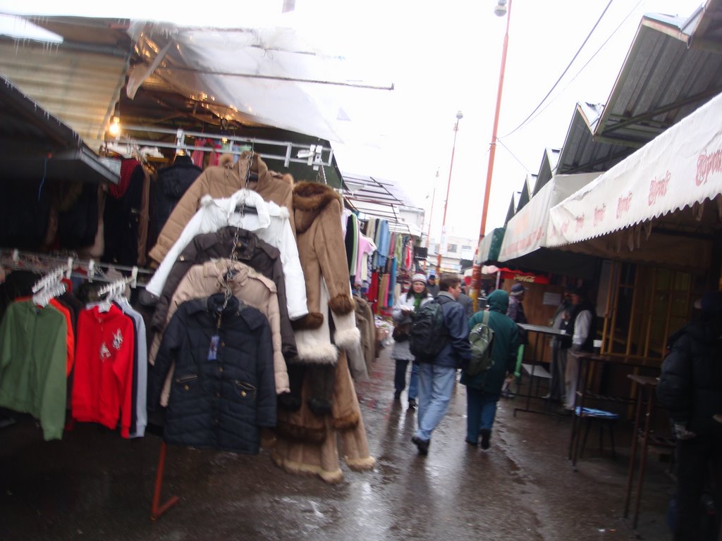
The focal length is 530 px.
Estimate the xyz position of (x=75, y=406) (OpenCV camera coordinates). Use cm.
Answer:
(-198, 94, 370)

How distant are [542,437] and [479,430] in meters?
1.26

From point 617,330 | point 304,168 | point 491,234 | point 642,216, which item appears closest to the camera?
point 642,216

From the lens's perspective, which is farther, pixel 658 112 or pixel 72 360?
pixel 658 112

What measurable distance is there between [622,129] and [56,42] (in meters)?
6.84

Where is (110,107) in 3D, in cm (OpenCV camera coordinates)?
(-216, -141, 461)

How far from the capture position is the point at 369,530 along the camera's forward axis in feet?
14.0

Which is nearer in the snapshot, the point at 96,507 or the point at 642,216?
the point at 642,216

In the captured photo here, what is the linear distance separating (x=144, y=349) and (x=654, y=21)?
5.95 m

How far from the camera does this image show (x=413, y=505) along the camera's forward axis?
15.8 feet

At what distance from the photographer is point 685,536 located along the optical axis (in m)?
3.94

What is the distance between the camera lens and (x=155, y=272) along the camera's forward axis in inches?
140

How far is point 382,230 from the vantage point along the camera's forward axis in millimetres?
10594

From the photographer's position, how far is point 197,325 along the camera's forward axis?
3432 millimetres

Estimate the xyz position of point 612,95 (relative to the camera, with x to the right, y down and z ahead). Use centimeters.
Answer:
(313, -218, 666)

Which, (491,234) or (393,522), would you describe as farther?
(491,234)

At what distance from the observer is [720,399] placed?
12.3 feet

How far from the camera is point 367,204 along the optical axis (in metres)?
12.4

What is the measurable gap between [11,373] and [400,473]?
12.0ft

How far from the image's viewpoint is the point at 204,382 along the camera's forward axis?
3.40 metres

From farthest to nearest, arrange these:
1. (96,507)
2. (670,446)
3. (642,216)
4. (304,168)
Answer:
(304,168)
(670,446)
(96,507)
(642,216)

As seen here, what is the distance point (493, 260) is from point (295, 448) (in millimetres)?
8983

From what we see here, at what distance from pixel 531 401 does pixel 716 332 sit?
264 inches
